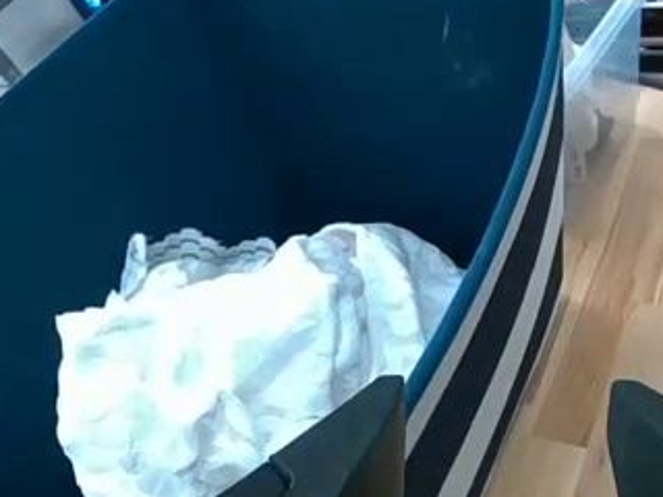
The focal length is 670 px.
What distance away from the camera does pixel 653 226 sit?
525mm

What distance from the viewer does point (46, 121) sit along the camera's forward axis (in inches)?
16.54

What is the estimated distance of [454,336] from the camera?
213 mm

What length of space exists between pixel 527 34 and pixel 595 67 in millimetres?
142

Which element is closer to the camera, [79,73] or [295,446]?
[295,446]

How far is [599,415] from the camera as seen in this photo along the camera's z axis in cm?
42.9

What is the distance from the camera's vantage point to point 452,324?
213mm

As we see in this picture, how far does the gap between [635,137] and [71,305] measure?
491 mm

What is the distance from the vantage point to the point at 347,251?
16.11 inches

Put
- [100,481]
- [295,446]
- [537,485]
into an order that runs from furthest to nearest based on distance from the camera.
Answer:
[537,485] > [100,481] > [295,446]

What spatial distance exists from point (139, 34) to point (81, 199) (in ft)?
0.355

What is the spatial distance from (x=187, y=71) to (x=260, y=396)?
24.6 centimetres

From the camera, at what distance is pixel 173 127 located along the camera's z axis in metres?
0.477

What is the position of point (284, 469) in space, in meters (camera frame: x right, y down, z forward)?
(-0.005, 0.024, 0.074)

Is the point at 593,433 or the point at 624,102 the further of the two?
the point at 624,102

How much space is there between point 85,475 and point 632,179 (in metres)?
0.484

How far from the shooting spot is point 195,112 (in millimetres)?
487

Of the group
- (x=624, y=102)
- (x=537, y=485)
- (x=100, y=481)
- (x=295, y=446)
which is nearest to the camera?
(x=295, y=446)

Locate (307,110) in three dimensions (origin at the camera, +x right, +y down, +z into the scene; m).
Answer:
(-0.014, -0.094, 0.480)

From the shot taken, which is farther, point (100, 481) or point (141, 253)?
point (141, 253)

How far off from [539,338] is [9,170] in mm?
337

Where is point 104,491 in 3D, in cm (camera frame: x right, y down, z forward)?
(-9.9, 10.9, 31.0)

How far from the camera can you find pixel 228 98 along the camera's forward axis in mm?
500
